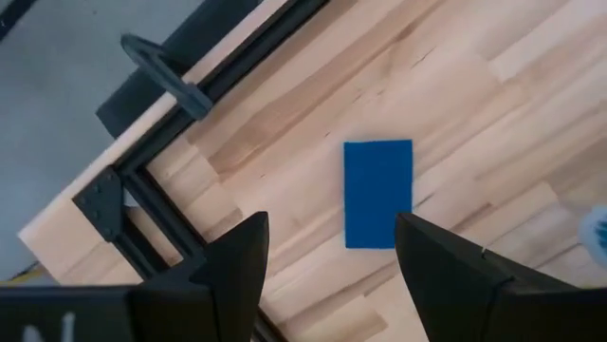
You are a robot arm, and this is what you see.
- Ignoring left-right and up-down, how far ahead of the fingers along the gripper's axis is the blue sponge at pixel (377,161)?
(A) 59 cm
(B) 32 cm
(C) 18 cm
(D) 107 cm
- (C) 18 cm
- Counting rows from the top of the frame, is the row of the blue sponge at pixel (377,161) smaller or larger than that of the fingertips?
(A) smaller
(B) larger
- (A) smaller
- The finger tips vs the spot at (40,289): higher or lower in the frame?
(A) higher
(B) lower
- (A) higher
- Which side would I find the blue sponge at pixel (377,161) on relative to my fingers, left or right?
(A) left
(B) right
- (B) right
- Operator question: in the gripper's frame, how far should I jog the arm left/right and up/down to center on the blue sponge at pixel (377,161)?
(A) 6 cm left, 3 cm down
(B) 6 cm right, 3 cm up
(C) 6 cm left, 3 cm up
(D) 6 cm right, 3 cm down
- (D) 6 cm right, 3 cm down
